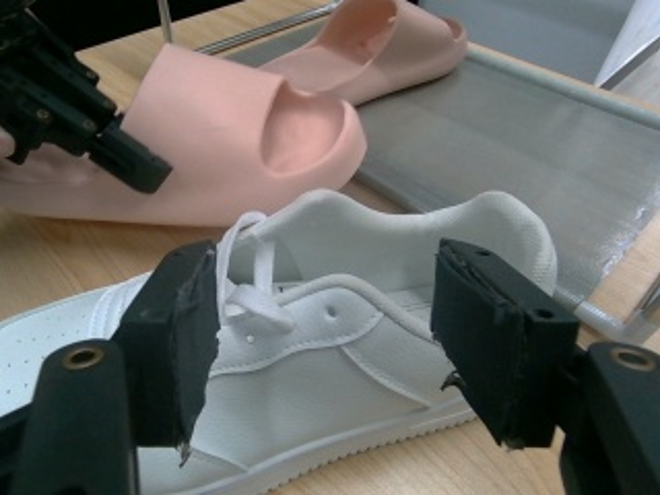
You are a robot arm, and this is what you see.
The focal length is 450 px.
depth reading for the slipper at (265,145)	26.2 cm
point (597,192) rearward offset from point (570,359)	28.7 cm
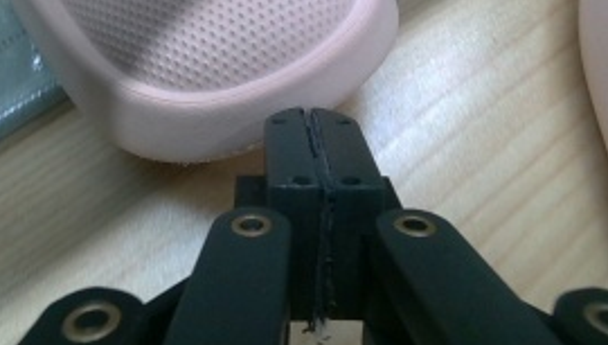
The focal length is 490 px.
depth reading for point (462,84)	15.0 cm
